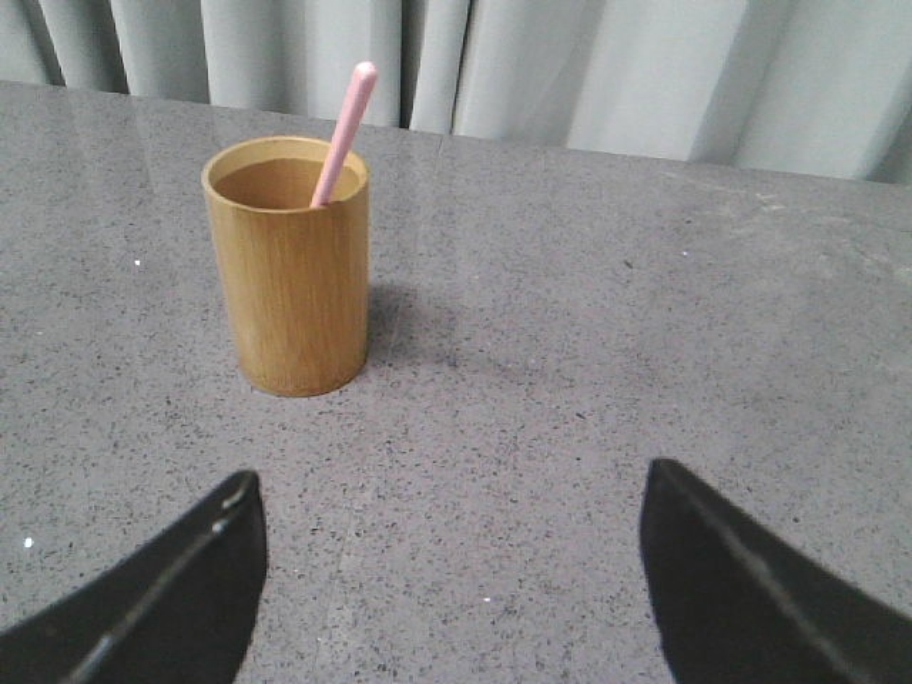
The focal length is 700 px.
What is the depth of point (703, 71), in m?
0.64
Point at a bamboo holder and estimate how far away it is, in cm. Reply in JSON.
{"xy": [289, 264], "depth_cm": 34.7}
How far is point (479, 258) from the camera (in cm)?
54.1
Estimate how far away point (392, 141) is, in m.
0.68
